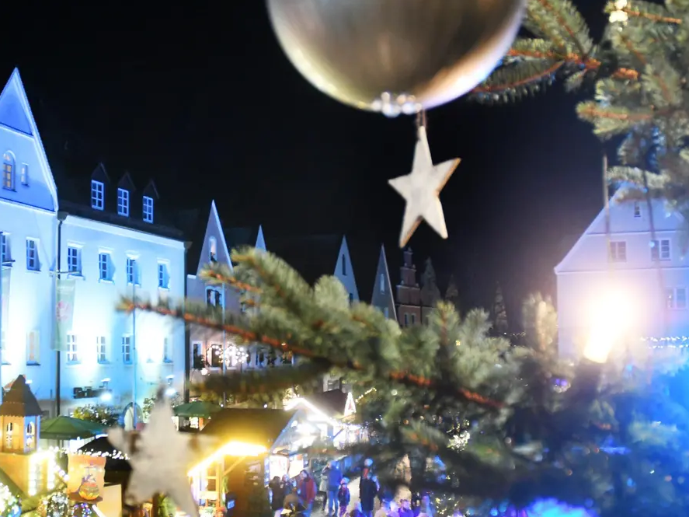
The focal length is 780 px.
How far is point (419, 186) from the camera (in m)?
2.36
